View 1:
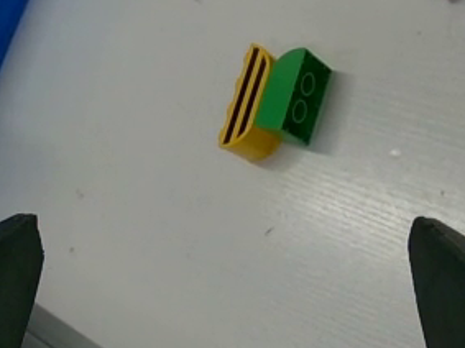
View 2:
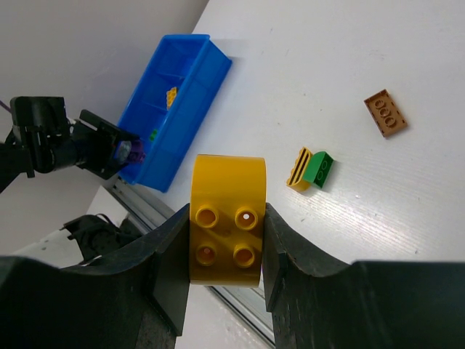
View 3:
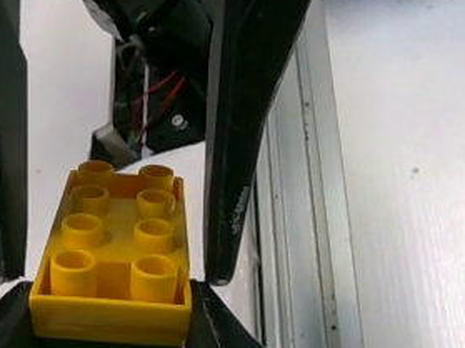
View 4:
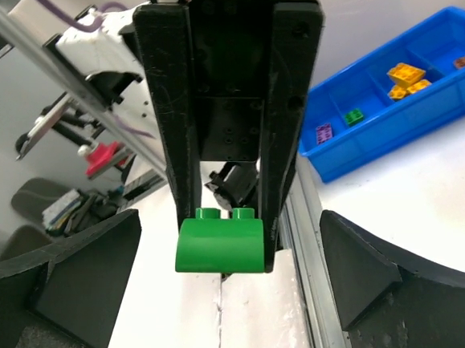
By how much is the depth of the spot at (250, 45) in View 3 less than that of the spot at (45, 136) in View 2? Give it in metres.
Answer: 0.312 m.
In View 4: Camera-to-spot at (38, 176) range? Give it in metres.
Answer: ~2.659 m.
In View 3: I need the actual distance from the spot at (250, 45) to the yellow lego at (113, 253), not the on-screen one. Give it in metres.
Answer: ~0.051 m.
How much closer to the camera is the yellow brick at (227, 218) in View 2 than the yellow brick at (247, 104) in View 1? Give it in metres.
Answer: 0.234 m.
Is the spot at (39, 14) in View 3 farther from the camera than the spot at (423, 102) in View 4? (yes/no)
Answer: Yes.
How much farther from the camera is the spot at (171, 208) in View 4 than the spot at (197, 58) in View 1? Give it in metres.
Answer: 0.425 m.
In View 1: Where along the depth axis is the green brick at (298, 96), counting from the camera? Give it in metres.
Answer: ~0.350 m.
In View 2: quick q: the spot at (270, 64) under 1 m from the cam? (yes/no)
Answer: Yes.
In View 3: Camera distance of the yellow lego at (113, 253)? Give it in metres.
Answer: ~0.136 m.
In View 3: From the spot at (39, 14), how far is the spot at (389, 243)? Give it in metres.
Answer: ~0.475 m.
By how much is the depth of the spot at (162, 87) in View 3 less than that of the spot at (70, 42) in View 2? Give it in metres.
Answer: 0.112 m.
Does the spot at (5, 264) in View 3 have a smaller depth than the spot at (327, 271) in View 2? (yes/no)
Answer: No.
